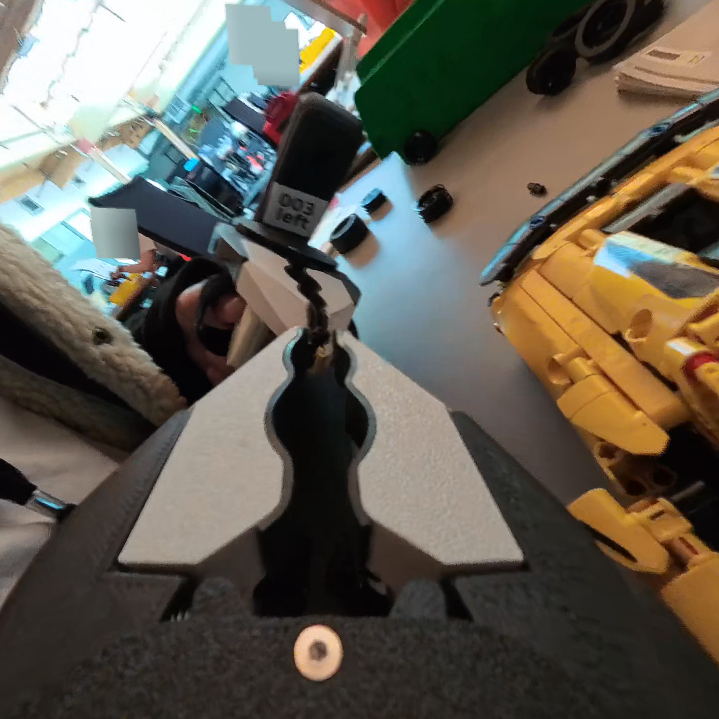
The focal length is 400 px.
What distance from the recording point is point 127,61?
475.3cm

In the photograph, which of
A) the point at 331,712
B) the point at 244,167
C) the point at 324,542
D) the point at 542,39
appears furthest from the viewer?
the point at 244,167

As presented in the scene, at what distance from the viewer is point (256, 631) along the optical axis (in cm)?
4.9

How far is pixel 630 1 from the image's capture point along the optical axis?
0.31 meters

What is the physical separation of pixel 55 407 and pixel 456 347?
25.9cm

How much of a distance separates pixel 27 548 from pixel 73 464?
6.1 centimetres

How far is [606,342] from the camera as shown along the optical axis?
0.13 meters

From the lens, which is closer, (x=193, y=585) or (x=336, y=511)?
(x=193, y=585)

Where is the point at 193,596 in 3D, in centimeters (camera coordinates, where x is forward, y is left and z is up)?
(5.8, 2.6, -3.6)

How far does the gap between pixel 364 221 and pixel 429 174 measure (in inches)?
3.51

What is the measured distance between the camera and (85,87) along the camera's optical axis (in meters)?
4.74

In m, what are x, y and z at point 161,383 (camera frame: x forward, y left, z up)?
(0.271, 0.141, -0.018)

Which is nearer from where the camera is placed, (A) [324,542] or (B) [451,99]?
(A) [324,542]

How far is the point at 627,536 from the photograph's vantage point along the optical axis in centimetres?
10.0

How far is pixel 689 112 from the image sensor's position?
0.16m

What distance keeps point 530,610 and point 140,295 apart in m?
3.40

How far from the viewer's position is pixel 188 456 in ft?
0.26

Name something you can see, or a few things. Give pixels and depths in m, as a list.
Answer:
- booklet (675, 68): 0.261 m
- green bin (494, 27): 0.409 m
